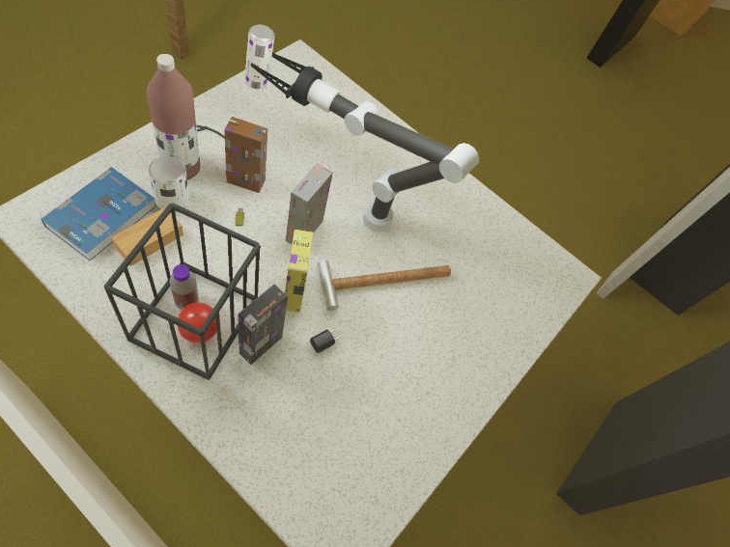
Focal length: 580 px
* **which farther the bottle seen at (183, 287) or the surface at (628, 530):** The surface at (628, 530)
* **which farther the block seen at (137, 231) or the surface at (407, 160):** The surface at (407, 160)
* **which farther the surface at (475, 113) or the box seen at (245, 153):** The surface at (475, 113)
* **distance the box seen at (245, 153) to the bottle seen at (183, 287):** 1.1 feet
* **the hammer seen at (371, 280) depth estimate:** 4.1 feet
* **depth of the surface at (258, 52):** 4.0 feet
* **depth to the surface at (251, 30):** 3.9 feet
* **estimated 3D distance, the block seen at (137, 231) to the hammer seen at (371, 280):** 1.6 feet
